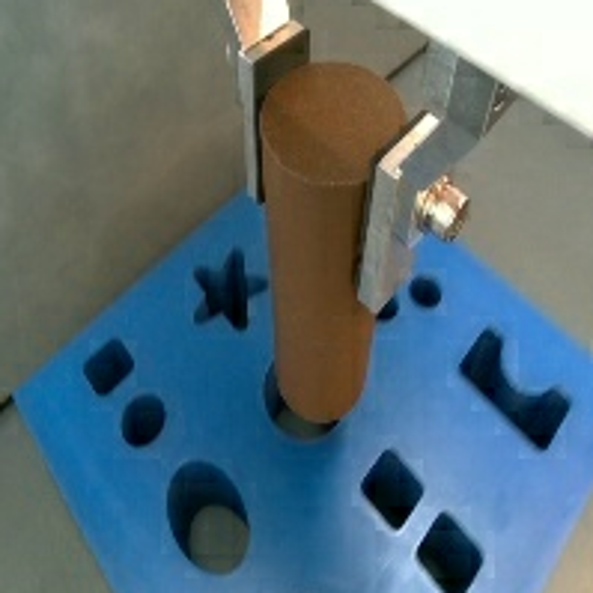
Taking depth into account, what's the distance between point (433, 591) and point (201, 525)? (in metres) Answer in JSON.
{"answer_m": 0.126}
Please tell me the depth of point (216, 439) as seen from the camera. (in metres) Answer in JSON.
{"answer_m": 0.226}
What's the camera's distance to point (460, 141)? (in metres) Answer in JSON.
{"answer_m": 0.108}
Tell me the distance from the camera to point (558, 451). (in metres) Answer in JSON.
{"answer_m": 0.220}
Point (201, 525) is it farther from camera than point (433, 591)? Answer in JSON.
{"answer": true}
